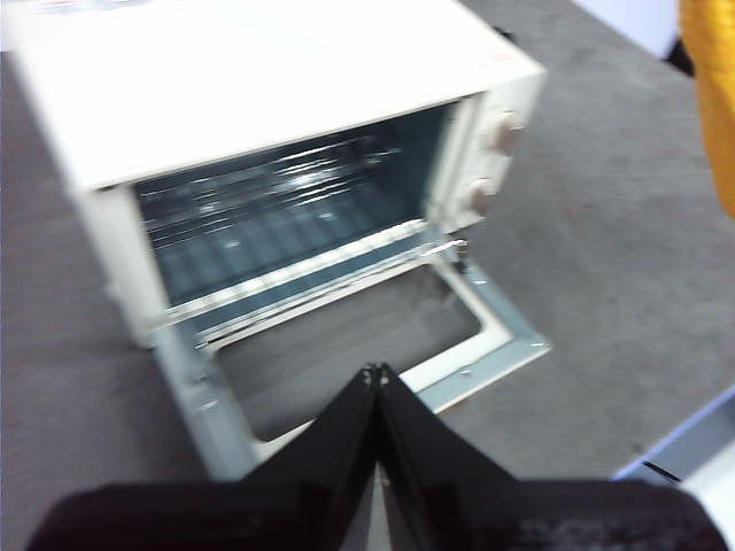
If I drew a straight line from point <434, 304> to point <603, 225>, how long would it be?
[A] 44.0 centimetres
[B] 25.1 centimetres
B

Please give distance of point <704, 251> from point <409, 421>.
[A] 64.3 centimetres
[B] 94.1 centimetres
A

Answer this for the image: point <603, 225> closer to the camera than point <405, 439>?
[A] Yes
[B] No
B

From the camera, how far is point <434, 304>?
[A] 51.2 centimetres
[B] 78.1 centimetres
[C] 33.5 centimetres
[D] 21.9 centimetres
A

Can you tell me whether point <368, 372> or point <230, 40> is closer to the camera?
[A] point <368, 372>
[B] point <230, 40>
A

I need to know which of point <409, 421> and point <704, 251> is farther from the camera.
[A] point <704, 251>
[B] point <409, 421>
A

